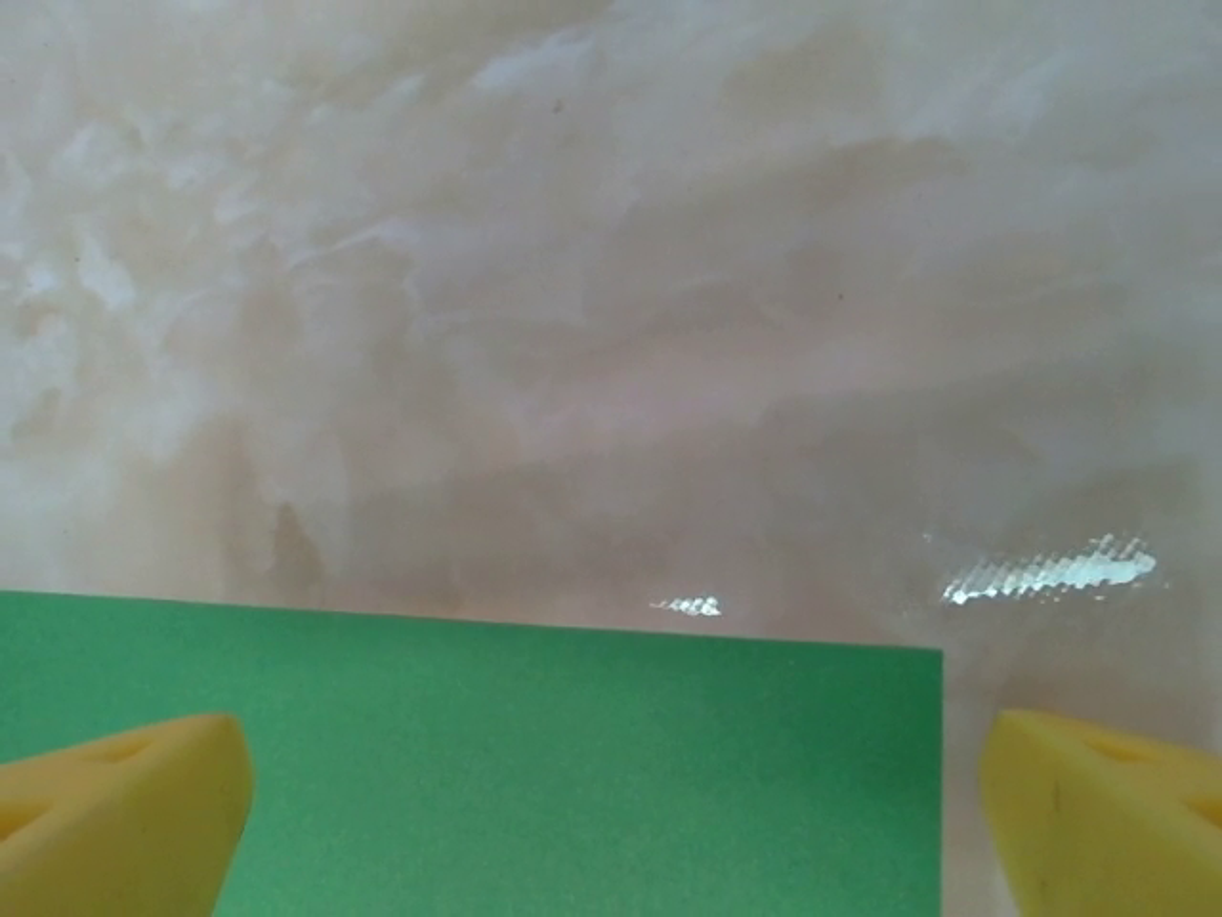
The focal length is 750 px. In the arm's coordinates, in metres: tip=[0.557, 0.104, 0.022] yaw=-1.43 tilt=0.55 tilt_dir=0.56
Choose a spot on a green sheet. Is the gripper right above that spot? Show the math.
Green sheet: pixel (455, 768)
Going straight down, the gripper lands at: (635, 725)
Error right in the picture ≈ -0.028 m
Error up in the picture ≈ -0.009 m
Picture right, in the arm's axes = (cos(yaw), sin(yaw)) = (cos(-1.43), sin(-1.43)) = (0.140, -0.990)
Picture up, in the arm's axes = (-sin(yaw), cos(yaw)) = (0.990, 0.140)
Move = error right × picture right + error up × picture up = -0.028 × (0.140, -0.990) + (-0.009) × (0.990, 0.140) = (-0.013, 0.026) m
New position = tip + move = (0.557, 0.104) + (-0.013, 0.026) = (0.544, 0.130) m
Distance to move = √((-0.013)² + 0.026²) = 0.029 m
Lined up (within 0.02 m)? 0.029 ≥ 0.02, so no
